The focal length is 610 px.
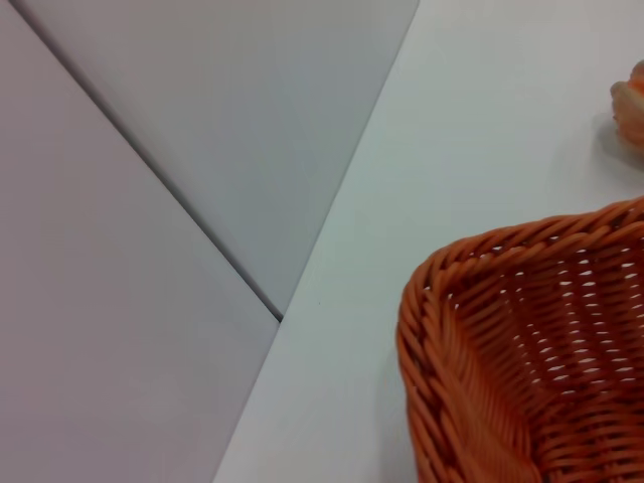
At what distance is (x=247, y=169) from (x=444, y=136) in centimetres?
16.4

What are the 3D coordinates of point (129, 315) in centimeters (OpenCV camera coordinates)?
(-7.9, 3.0, 26.1)

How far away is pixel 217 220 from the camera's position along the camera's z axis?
307 mm

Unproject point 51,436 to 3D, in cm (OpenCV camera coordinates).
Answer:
(-9.9, 7.2, 23.3)

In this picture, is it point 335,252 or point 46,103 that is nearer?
point 46,103

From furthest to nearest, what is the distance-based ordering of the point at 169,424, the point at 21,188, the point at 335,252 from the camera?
the point at 335,252, the point at 169,424, the point at 21,188

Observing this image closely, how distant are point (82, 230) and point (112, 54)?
0.230 ft

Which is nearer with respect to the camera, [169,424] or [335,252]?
[169,424]

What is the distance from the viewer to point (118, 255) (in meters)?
0.25

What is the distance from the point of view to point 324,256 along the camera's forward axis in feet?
1.31

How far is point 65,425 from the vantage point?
9.37 inches

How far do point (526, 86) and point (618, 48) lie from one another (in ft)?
0.20

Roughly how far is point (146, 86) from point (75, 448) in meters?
0.15

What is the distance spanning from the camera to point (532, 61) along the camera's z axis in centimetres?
43.4

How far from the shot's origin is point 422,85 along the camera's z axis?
462mm

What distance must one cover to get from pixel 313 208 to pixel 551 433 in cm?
19.1

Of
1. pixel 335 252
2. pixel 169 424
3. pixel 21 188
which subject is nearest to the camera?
pixel 21 188

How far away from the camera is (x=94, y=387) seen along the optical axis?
0.814 ft

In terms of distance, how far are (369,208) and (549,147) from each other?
11.8 centimetres

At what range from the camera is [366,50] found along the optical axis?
0.43 m

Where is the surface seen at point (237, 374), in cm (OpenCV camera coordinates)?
(-4.2, 7.2, 33.6)

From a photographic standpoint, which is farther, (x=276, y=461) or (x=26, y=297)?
(x=276, y=461)

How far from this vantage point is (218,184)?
0.30m
